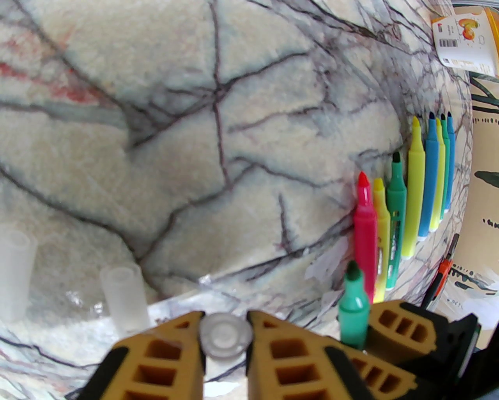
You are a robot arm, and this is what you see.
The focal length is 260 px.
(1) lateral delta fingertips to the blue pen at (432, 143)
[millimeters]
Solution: right by 192 mm
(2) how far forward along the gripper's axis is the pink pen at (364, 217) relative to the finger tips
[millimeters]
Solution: 49 mm
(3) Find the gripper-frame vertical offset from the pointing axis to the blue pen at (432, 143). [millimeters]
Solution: up by 43 mm
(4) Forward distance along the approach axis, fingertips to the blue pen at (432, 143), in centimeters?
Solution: 10.1 cm
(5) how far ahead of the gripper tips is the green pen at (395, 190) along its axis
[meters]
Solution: 0.065 m
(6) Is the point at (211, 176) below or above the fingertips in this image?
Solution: above
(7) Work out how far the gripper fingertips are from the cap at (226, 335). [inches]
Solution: 0.9 in
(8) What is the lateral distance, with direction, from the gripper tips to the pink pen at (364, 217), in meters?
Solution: right by 0.087 m
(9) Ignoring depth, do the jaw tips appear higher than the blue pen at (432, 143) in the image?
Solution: no
